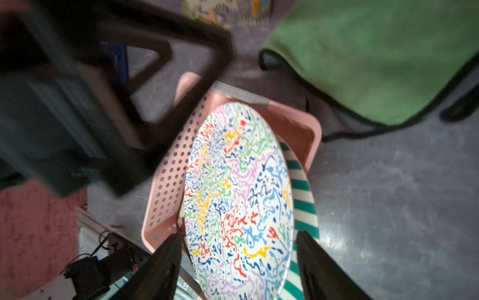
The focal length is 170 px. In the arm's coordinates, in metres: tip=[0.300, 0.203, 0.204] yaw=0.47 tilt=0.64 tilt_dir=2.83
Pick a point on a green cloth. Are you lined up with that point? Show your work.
Green cloth: pixel (380, 53)
Spot straight below the gripper: (273, 202)
Gap right in the picture ≈ 0.096 m
Gap up in the picture ≈ 0.149 m
Picture right, in the arm's axes = (cos(yaw), sin(yaw)) = (cos(0.47), sin(0.47)) = (0.892, 0.453)
Picture up, in the arm's axes = (-sin(yaw), cos(yaw)) = (-0.453, 0.892)
Move = gap right * picture right + gap up * picture up = 0.096 * (0.892, 0.453) + 0.149 * (-0.453, 0.892) = (0.018, 0.176) m
Target = tip + move = (0.300, 0.203) + (0.018, 0.176) = (0.318, 0.379) m
Distance to move = sqrt(0.018^2 + 0.176^2) = 0.177 m
Lined up (within 0.02 m)? 0.177 >= 0.02, so no
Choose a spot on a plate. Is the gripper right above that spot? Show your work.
Plate: pixel (238, 200)
Spot straight below the gripper: (273, 202)
Gap right in the picture ≈ -0.052 m
Gap up in the picture ≈ -0.014 m
Picture right, in the arm's axes = (cos(yaw), sin(yaw)) = (cos(0.47), sin(0.47)) = (0.892, 0.453)
Picture up, in the arm's axes = (-sin(yaw), cos(yaw)) = (-0.453, 0.892)
Move = gap right * picture right + gap up * picture up = -0.052 * (0.892, 0.453) + (-0.014) * (-0.453, 0.892) = (-0.040, -0.036) m
Target = tip + move = (0.300, 0.203) + (-0.040, -0.036) = (0.260, 0.167) m
Distance to move = sqrt((-0.040)^2 + (-0.036)^2) = 0.054 m
Lined up (within 0.02 m)? 0.054 >= 0.02, so no
